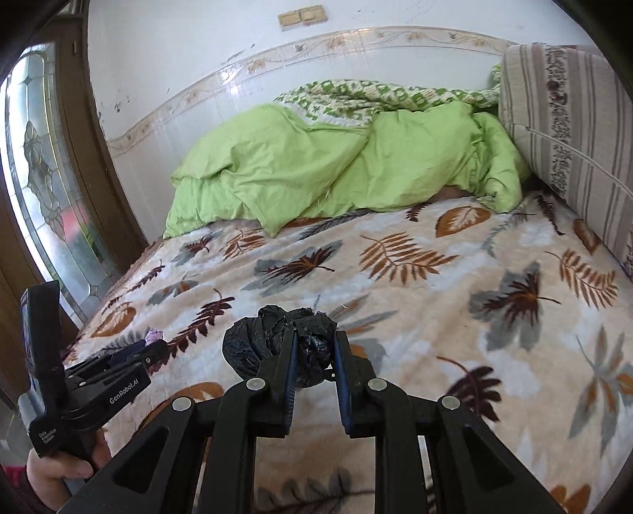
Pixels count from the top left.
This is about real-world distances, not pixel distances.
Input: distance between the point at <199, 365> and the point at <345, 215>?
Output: Approximately 43.3 centimeters
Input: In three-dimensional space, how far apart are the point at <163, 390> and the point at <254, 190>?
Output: Approximately 46.2 centimeters
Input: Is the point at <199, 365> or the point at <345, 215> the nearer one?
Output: The point at <199, 365>
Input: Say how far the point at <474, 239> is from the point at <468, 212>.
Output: Approximately 12.2 centimeters
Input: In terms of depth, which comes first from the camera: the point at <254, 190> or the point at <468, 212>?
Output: The point at <468, 212>
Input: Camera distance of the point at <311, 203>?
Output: Approximately 54.9 centimeters
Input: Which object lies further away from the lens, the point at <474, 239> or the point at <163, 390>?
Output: The point at <474, 239>
